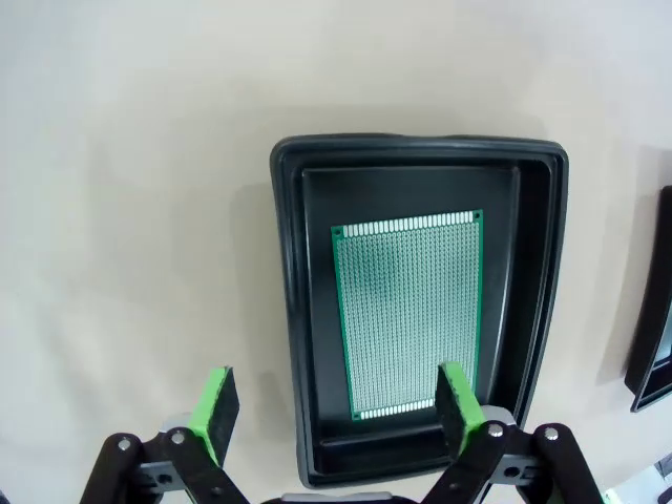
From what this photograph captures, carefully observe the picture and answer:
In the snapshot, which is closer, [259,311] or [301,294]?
[301,294]

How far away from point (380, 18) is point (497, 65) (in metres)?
0.065

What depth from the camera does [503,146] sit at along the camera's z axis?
5.95 inches

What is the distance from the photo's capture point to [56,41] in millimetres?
135

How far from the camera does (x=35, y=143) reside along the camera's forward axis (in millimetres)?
150

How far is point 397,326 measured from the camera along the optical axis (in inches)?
7.90

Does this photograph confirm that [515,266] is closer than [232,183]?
No

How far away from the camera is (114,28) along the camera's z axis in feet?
0.459

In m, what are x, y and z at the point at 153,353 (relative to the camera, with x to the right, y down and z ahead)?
(-0.103, 0.054, 0.191)

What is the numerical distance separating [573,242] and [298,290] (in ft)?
0.560

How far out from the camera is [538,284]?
179 millimetres

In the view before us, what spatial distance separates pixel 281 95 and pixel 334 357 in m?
0.138

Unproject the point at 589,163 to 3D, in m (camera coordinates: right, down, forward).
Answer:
(0.154, -0.057, 0.189)

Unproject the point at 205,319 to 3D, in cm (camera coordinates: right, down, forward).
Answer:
(-6.9, 3.3, 18.9)

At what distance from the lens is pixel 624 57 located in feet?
0.558

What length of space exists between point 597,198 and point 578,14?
0.387 feet

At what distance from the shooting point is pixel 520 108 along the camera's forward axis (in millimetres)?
175

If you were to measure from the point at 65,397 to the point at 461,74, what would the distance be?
0.308m

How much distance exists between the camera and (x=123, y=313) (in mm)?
183

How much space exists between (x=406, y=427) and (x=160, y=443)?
0.171 meters

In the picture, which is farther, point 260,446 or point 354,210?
point 260,446
